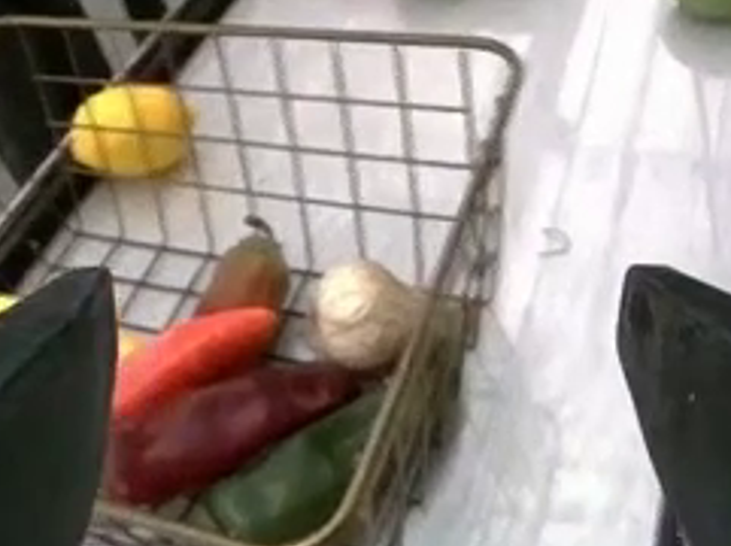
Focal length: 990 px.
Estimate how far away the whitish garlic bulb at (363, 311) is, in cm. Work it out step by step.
True span ≈ 4.2 cm
Endpoints: (335, 359), (387, 273)
Apparent span = √((387 − 335)² + (359 − 273)²) = 100 px
Distance from the camera = focal length × true span / apparent span = 990 × 4.2 / 100 = 41.6 cm
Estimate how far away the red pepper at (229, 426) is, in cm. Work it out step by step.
True span ≈ 3.1 cm
Endpoints: (212, 385), (245, 463)
Apparent span = √((245 − 212)² + (463 − 385)²) = 85 px
Distance from the camera = focal length × true span / apparent span = 990 × 3.1 / 85 = 36.1 cm
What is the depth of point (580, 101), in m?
0.53
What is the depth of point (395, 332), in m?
0.41
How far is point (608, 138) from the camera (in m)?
0.51
